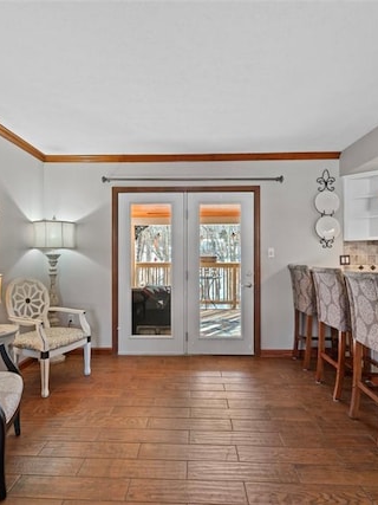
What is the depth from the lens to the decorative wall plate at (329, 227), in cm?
402.0
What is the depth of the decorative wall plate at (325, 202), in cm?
402.7
